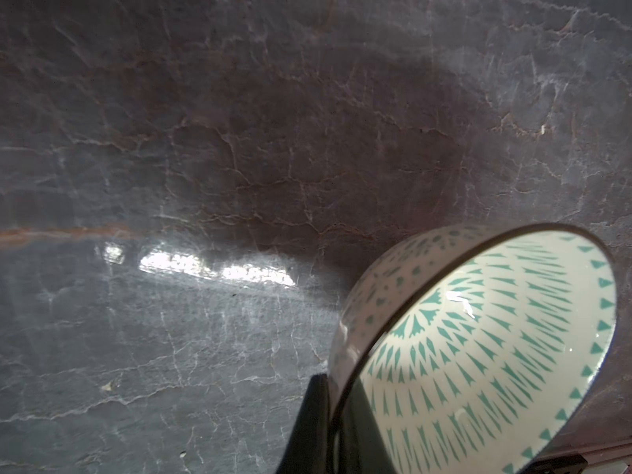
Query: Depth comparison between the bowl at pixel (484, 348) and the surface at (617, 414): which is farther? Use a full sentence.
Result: Of the bowl at pixel (484, 348) and the surface at (617, 414), the one sitting further away is the surface at (617, 414).
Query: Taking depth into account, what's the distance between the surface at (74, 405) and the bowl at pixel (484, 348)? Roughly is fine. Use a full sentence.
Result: Measured in 3D, the distance from the surface at (74, 405) to the bowl at pixel (484, 348) is 20 centimetres.
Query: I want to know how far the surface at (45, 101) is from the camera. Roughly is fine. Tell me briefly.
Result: The surface at (45, 101) sits 10 centimetres from the camera.
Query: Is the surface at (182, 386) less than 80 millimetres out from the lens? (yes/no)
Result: No.
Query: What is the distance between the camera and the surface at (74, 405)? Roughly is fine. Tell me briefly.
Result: The surface at (74, 405) sits 14 centimetres from the camera.
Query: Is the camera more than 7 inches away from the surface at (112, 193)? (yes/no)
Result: No.
